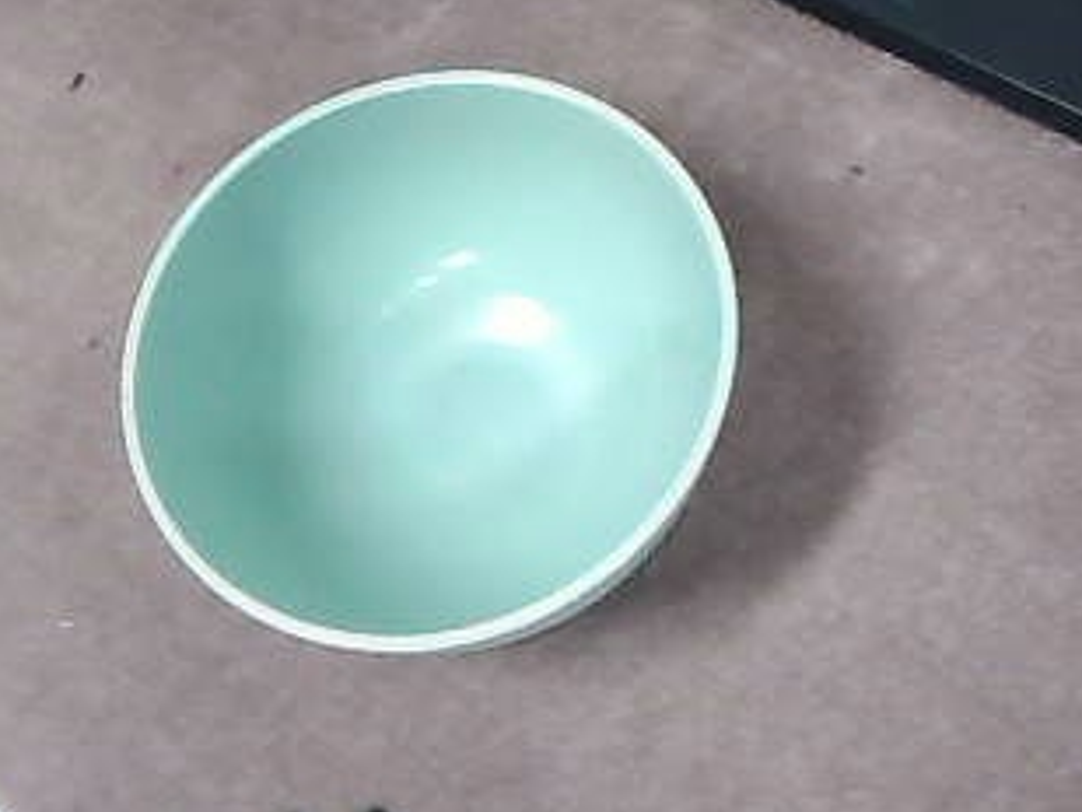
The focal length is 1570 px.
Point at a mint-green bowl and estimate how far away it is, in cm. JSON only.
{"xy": [435, 355], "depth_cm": 35.8}
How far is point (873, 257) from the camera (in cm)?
33.9
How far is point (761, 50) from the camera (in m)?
0.363
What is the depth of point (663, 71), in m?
0.369
